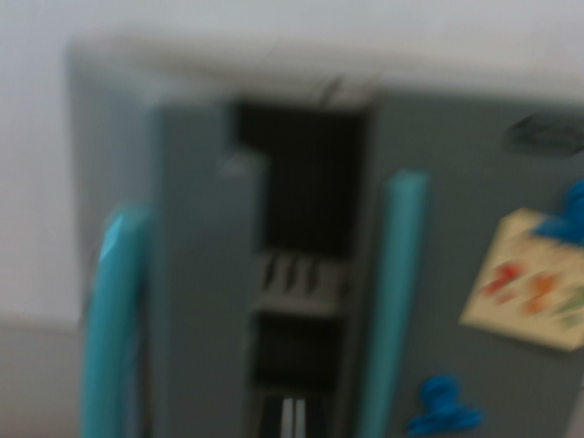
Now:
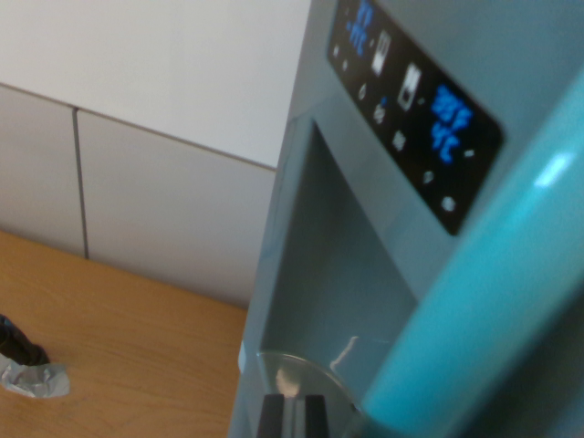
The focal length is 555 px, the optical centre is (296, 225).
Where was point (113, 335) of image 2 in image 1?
out of view
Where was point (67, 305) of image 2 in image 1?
out of view
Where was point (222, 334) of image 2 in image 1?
out of view
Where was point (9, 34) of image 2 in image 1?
out of view
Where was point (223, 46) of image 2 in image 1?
[50, 267]
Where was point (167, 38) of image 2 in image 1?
[7, 270]
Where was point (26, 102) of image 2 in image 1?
out of view
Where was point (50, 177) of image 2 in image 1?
out of view
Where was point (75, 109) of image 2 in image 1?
out of view
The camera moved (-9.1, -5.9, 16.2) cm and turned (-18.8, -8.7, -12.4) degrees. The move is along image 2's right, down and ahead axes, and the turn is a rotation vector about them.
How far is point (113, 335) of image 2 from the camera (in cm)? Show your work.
Match in image 1: out of view, so can't triangulate
Depth by eye ≈ 55.2 cm
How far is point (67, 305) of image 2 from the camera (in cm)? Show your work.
Match in image 1: out of view, so can't triangulate
Depth by eye ≈ 56.2 cm
